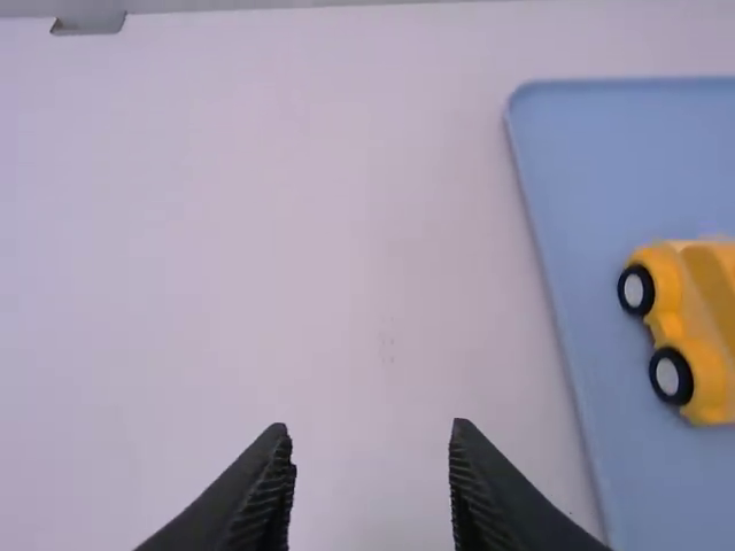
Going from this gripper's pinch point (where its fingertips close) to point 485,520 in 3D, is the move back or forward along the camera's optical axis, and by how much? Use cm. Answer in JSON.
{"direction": "back", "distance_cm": 2.7}

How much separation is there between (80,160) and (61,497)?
23.3cm

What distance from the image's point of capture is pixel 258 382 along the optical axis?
243 mm

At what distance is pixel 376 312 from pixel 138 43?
1.126ft

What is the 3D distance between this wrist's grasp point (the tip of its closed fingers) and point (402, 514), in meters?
0.139

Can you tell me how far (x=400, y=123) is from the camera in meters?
0.343

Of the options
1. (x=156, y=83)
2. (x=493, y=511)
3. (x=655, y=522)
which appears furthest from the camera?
(x=156, y=83)

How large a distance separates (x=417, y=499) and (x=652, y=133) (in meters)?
0.305

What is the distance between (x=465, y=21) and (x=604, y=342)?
1.047 ft

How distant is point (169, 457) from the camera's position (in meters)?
0.225

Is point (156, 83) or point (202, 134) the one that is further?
point (156, 83)

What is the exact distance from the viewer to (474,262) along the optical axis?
10.99 inches

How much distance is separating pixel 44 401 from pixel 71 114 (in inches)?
9.30

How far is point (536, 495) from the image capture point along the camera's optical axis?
6.3cm

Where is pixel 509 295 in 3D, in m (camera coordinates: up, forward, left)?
(-0.009, 0.267, -0.083)

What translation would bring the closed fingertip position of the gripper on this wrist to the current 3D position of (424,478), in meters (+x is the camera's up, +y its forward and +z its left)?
(-0.061, 0.123, -0.026)

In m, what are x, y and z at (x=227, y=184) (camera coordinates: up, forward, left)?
(0.068, 0.314, 0.099)

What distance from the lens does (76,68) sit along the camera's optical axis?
0.384 meters

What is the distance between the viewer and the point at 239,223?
11.71 inches

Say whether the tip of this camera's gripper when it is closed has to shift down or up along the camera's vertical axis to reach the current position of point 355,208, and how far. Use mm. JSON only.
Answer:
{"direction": "up", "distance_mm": 83}

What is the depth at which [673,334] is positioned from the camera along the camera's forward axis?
23.4cm

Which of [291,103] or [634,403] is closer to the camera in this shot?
[634,403]

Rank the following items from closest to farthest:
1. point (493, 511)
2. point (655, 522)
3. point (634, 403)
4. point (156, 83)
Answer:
point (493, 511)
point (655, 522)
point (634, 403)
point (156, 83)

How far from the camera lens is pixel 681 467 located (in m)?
0.217

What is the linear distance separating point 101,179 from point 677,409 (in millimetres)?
387

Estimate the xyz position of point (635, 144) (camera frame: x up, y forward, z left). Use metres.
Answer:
(0.099, 0.323, -0.193)
